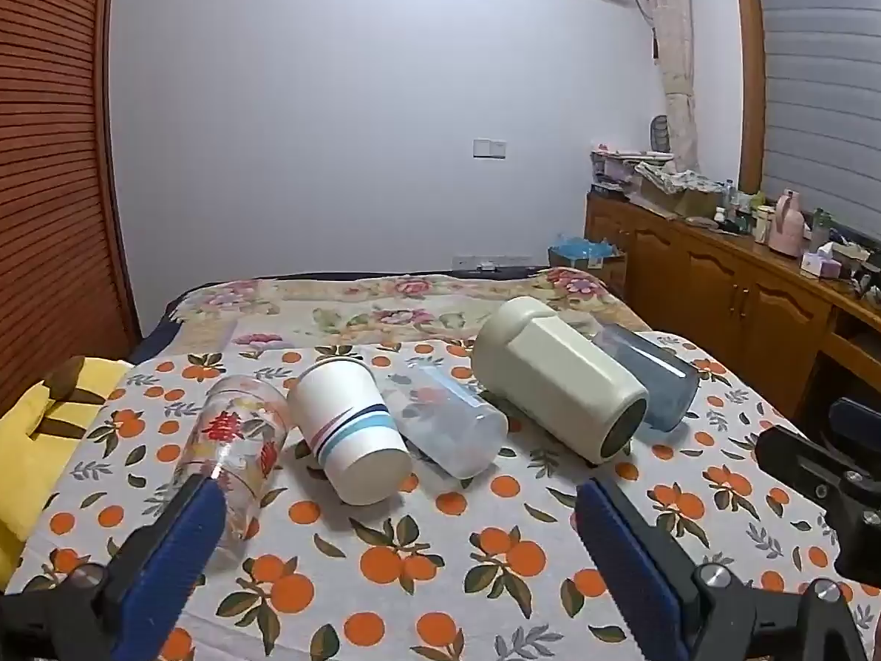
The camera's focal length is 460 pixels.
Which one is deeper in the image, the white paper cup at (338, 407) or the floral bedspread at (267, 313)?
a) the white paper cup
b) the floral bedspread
b) the floral bedspread
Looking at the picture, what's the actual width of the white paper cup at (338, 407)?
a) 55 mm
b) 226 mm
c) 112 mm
a) 55 mm
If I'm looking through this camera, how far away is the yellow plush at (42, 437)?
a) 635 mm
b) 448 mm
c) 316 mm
b) 448 mm
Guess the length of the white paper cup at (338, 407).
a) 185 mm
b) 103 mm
b) 103 mm
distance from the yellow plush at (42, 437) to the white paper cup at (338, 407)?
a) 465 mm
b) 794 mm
a) 465 mm
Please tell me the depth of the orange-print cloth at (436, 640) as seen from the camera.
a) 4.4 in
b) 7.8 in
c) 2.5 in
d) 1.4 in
b) 7.8 in
